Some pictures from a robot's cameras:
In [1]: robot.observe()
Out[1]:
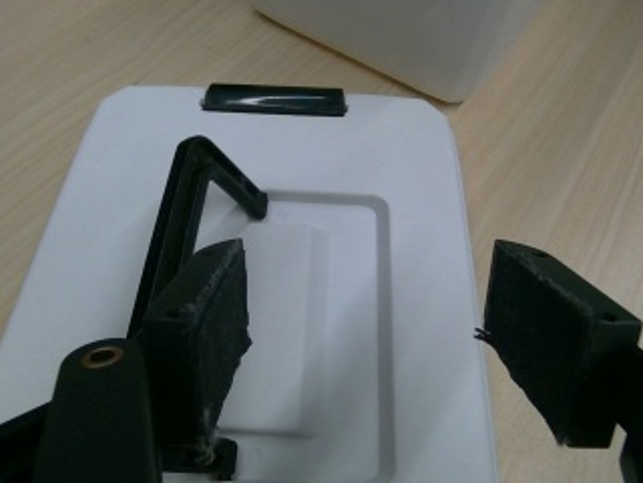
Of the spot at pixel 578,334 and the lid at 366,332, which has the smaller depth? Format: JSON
{"answer": "spot at pixel 578,334"}

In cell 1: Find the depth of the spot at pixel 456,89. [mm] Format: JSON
{"answer_mm": 235}

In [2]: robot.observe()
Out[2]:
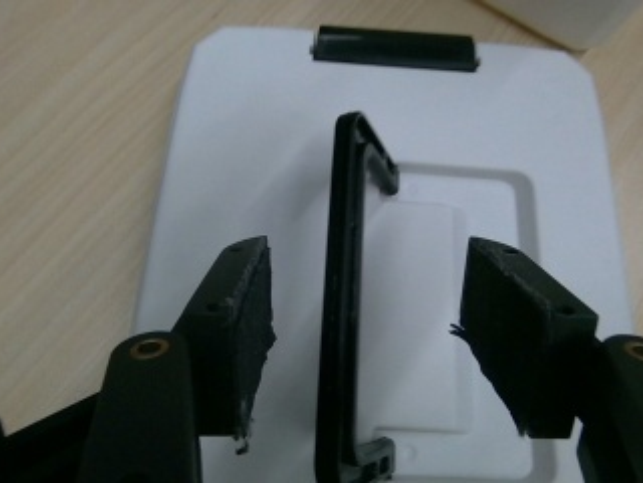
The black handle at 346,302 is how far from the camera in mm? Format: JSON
{"answer_mm": 110}

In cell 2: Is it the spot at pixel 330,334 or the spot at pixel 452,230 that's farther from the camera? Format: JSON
{"answer": "spot at pixel 452,230"}

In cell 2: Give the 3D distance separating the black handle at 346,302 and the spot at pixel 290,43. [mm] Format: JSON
{"answer_mm": 123}

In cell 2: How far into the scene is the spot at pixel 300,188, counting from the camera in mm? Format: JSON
{"answer_mm": 164}

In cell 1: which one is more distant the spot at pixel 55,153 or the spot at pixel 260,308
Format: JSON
{"answer": "spot at pixel 55,153"}

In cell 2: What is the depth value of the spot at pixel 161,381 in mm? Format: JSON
{"answer_mm": 61}

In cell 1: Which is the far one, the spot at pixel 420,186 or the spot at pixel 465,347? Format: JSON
{"answer": "spot at pixel 420,186"}

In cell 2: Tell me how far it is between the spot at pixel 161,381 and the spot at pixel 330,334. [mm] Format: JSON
{"answer_mm": 52}

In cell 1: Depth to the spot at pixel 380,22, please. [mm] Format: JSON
{"answer_mm": 228}

